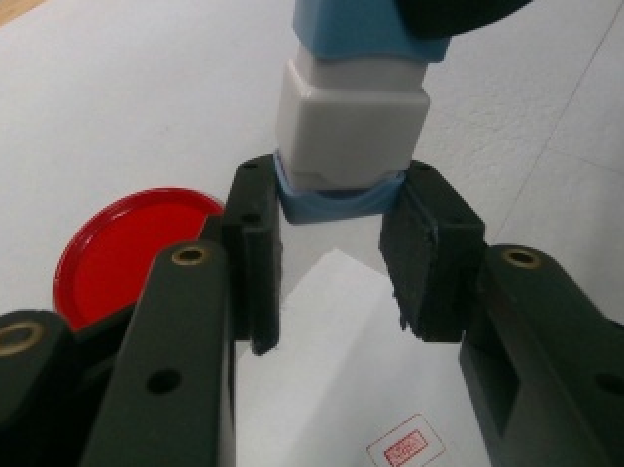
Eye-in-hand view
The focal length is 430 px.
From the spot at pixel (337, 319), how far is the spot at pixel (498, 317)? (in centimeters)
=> approx. 10.1 cm
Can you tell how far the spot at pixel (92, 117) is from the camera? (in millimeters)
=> approx. 253 mm
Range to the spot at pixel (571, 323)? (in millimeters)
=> approx. 62 mm
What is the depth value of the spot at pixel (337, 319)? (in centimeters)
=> approx. 16.8 cm
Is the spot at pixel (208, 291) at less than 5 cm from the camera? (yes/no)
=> no
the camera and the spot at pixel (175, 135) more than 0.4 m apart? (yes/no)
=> no
